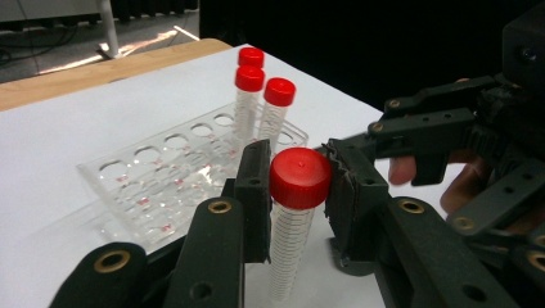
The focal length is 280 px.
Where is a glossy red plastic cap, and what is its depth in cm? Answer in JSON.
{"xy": [279, 94], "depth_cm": 18.3}
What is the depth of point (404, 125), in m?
0.143
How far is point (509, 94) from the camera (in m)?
0.138
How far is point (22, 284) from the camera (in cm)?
18.7
